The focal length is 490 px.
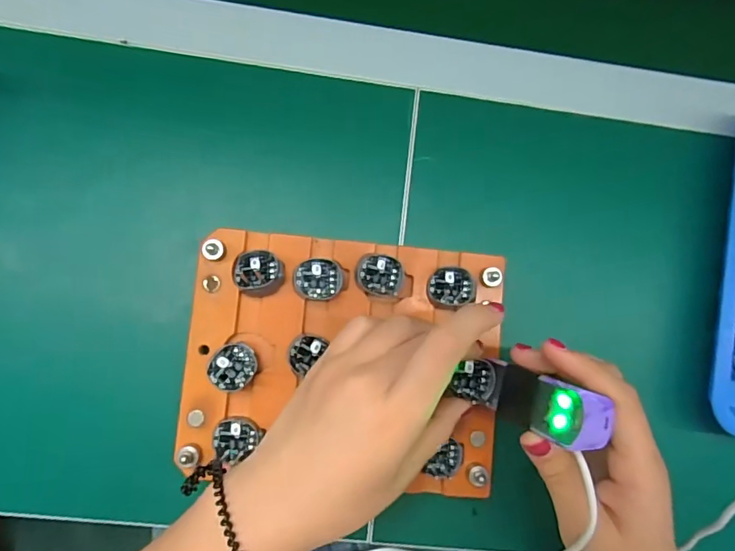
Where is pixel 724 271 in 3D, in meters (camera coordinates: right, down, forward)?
(0.232, -0.002, 0.315)

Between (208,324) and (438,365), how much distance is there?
0.521ft

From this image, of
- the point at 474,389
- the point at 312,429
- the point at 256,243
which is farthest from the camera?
the point at 256,243

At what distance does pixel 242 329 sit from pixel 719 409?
11.88 inches

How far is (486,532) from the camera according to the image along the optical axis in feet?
1.016

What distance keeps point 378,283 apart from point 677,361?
21.4 cm

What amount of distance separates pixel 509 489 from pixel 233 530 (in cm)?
18.3

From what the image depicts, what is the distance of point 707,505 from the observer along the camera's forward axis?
16.58 inches

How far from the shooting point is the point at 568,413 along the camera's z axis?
21.9 cm

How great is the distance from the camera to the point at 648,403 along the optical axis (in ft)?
1.110

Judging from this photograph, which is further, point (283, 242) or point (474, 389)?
point (283, 242)

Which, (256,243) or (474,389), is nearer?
(474,389)

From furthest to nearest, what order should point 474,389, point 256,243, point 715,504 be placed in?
point 715,504 > point 256,243 > point 474,389

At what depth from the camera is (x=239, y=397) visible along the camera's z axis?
30.0 cm

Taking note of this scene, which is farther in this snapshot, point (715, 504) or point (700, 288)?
point (715, 504)

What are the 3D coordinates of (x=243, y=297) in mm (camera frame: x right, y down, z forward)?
(-76, 14, 303)

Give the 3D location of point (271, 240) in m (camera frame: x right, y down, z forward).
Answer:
(-0.060, -0.022, 0.308)

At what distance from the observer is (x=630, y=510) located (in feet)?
0.732

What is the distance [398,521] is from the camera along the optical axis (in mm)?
315

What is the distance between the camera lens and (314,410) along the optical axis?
22.0 cm

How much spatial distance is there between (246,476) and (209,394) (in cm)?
8.7

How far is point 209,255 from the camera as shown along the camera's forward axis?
29.7 cm

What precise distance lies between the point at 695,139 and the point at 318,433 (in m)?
0.313
